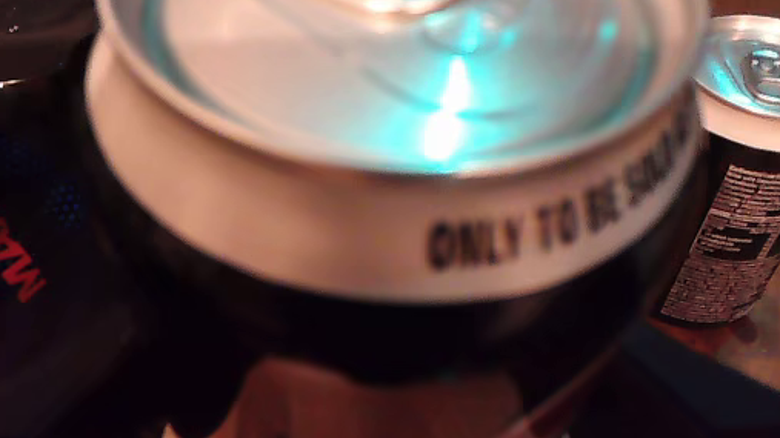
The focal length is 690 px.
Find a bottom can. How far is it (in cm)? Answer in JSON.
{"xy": [759, 73], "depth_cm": 22.5}
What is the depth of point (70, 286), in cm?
26.6
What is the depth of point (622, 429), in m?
0.097
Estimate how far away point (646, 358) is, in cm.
9.4
